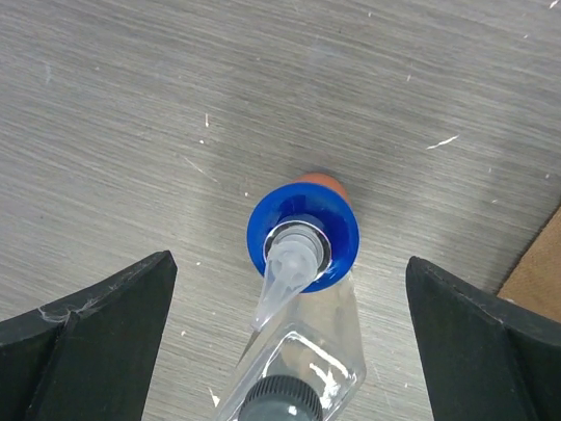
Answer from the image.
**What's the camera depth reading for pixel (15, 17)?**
34.3 cm

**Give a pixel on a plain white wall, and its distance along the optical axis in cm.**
No plain white wall in view, so I can't say.

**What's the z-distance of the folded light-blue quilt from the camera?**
I can't spot any folded light-blue quilt.

